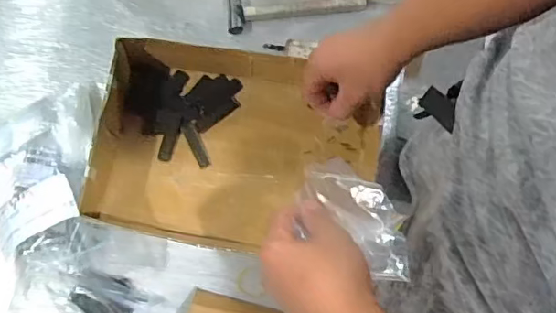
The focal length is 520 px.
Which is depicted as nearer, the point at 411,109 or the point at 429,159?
the point at 429,159

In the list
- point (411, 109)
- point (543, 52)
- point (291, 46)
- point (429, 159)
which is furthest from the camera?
point (411, 109)

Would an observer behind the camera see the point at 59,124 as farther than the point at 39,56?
No

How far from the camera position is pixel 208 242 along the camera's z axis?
0.600 meters

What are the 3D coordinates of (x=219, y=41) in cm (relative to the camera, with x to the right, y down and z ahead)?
(-7.5, -14.8, 67.6)

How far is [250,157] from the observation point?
629mm

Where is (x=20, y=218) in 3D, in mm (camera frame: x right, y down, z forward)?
(-259, 62, 529)

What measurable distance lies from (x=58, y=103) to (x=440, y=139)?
0.438 metres

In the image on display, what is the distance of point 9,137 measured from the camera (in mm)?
606

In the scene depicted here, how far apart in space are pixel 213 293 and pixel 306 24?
0.357 m

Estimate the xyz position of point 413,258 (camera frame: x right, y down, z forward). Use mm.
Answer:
(128, 96, 495)

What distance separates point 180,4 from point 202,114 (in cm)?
16.3

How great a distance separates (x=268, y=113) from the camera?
64.5 centimetres

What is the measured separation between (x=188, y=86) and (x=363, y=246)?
1.074 ft

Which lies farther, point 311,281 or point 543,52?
point 311,281

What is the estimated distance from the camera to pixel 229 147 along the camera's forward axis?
63.0 centimetres

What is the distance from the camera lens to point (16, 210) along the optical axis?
53.8 centimetres

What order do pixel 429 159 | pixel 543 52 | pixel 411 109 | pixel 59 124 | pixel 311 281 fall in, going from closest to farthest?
pixel 543 52
pixel 311 281
pixel 429 159
pixel 59 124
pixel 411 109

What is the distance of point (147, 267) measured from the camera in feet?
1.983

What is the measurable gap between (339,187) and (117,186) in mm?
287

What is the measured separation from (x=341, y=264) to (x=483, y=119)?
14.3cm

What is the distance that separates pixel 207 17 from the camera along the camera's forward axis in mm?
685

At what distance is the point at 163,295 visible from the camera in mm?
595
